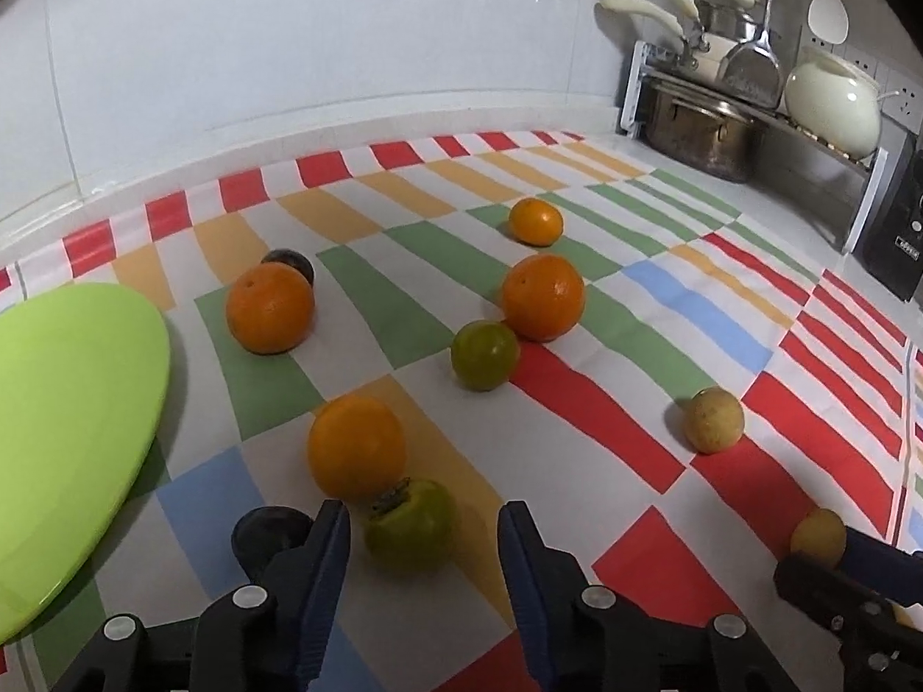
The side of the image the striped cloth seen at x=650, y=561 must move toward to reach the orange seen at x=357, y=447 is the left.
Left/right direction to push the calyx-topped green fruit seen at x=411, y=524 to the dark plum: left.
The vertical direction in the picture that takes the striped cloth seen at x=650, y=561 to the orange seen at x=357, y=447 is up.
